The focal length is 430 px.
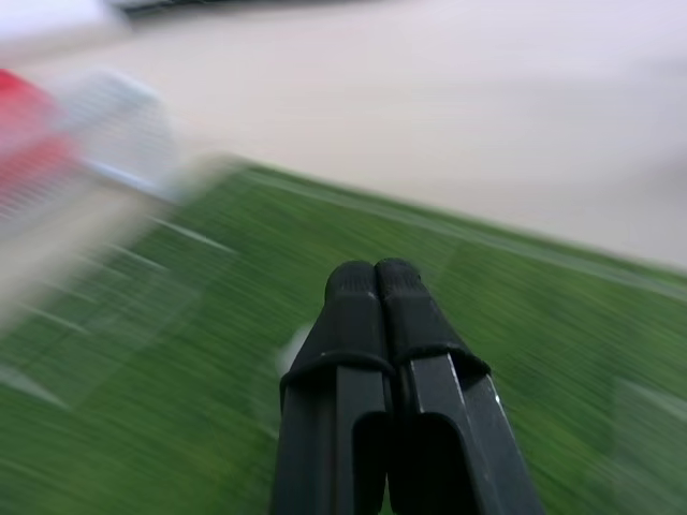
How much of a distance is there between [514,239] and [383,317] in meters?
0.120

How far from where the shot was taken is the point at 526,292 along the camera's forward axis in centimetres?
15.3

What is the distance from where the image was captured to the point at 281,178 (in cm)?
22.7

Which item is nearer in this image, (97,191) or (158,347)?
(158,347)

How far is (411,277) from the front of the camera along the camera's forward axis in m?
0.090

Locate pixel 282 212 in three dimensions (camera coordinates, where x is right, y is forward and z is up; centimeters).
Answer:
(-2.9, 20.4, 2.2)

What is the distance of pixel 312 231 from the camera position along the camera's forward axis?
0.191 meters

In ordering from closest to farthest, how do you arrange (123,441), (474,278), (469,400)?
1. (469,400)
2. (123,441)
3. (474,278)

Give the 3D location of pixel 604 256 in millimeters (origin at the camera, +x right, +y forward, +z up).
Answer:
(102, 164, 1)

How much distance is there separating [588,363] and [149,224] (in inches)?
7.56

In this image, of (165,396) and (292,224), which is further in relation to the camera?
(292,224)

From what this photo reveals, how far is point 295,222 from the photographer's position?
197mm

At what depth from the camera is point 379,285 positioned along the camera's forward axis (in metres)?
0.088

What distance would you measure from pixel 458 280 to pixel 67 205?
20.3 cm

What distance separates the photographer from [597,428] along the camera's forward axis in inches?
4.40

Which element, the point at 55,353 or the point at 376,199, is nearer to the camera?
the point at 55,353

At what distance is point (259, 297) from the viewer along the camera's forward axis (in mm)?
161

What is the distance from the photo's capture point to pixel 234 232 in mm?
195

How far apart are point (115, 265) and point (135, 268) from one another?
11 mm

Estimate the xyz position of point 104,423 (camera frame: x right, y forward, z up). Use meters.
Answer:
(-0.072, 0.126, -0.050)

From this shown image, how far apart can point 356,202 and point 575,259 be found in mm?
98

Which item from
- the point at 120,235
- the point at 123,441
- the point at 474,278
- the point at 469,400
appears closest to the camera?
the point at 469,400

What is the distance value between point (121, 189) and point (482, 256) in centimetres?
19.0
